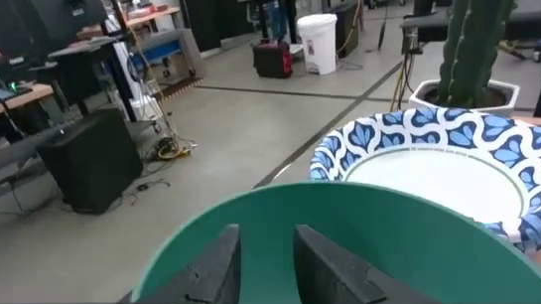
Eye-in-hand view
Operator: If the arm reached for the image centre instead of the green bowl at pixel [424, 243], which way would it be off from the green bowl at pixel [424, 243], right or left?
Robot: Left.
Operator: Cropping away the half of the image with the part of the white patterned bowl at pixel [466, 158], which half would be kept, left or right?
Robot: Left.
